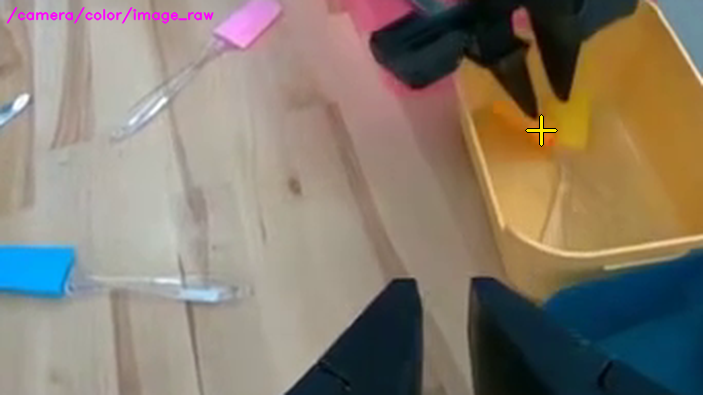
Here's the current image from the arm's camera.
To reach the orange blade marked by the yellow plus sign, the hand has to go right.
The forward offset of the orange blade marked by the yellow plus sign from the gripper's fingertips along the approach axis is 36.6 cm.
